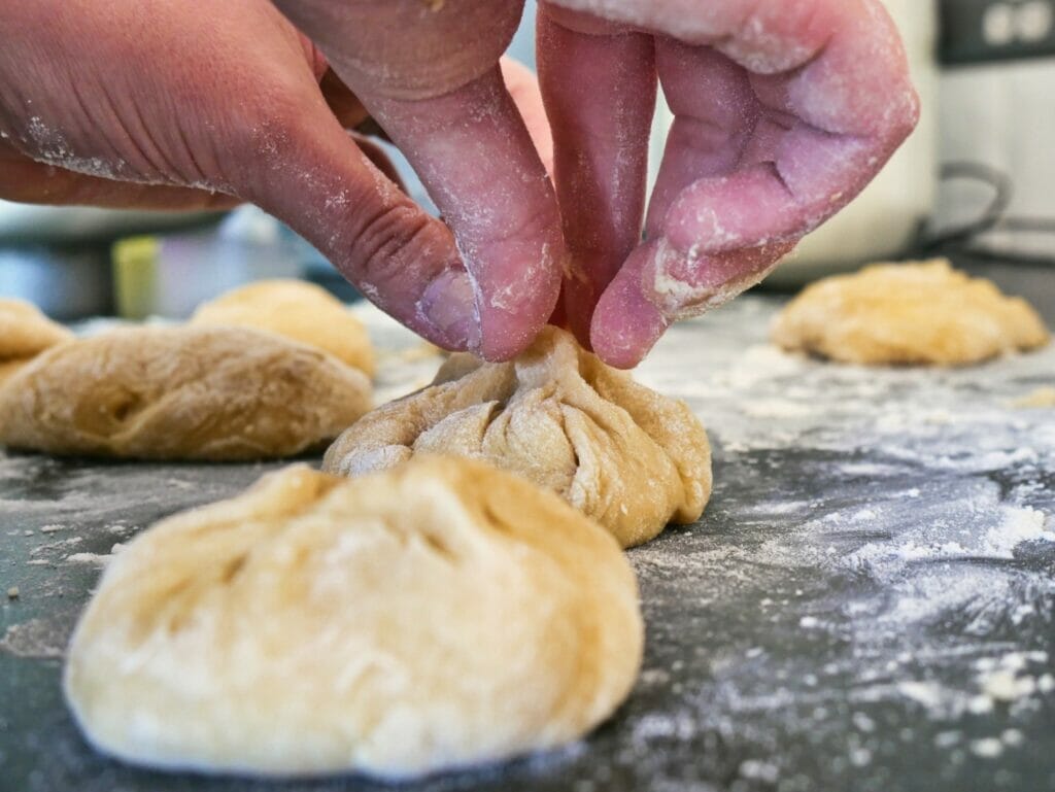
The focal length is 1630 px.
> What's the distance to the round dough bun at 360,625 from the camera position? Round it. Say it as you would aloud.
twenty centimetres
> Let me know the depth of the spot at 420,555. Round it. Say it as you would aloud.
twenty-one centimetres
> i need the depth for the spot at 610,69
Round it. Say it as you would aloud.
twenty-seven centimetres
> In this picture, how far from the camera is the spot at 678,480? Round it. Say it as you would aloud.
twenty-eight centimetres
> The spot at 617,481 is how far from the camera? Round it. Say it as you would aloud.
twenty-seven centimetres
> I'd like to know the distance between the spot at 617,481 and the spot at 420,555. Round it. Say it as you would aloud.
seven centimetres
